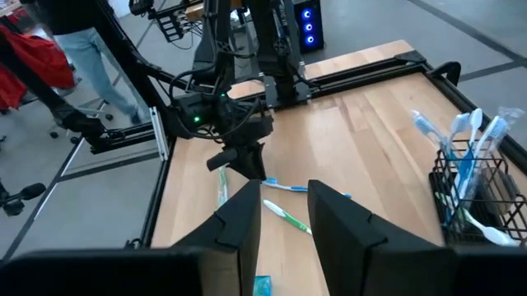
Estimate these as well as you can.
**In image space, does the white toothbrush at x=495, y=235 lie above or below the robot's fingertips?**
Below.

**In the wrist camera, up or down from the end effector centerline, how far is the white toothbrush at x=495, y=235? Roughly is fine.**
14 cm down.

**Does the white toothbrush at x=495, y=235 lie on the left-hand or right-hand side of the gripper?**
Right.

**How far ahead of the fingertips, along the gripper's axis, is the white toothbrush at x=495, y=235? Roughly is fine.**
14 cm.

